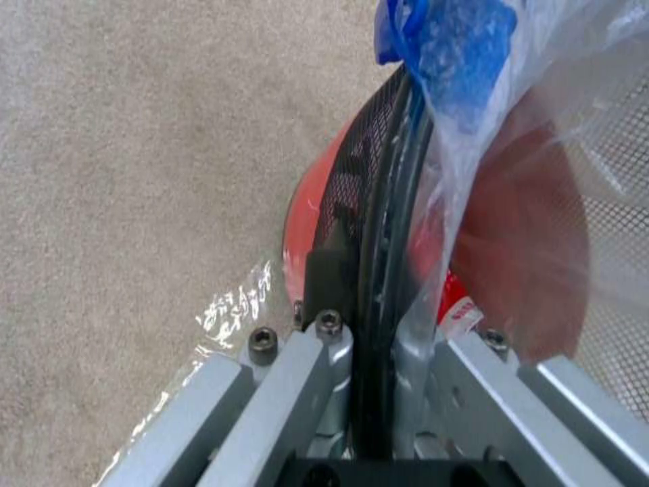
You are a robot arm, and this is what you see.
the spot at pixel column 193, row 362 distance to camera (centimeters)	34.4
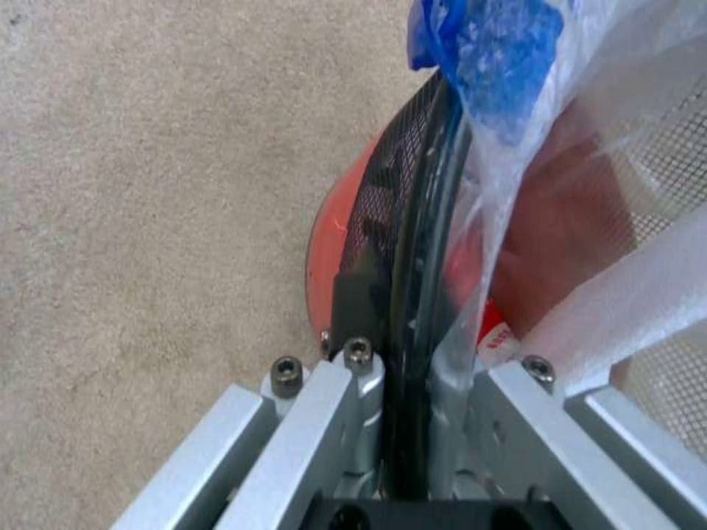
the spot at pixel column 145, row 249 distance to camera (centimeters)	33.0
